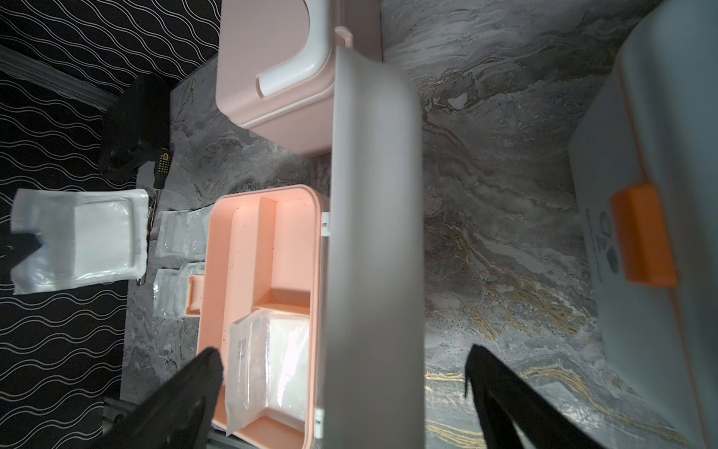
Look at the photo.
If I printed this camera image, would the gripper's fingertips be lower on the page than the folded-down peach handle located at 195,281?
yes
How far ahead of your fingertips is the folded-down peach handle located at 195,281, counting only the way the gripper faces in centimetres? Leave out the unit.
20.1
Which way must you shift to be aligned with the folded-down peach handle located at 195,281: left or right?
left
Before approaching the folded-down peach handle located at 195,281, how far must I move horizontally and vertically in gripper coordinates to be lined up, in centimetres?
20.5 left / 13.1 down
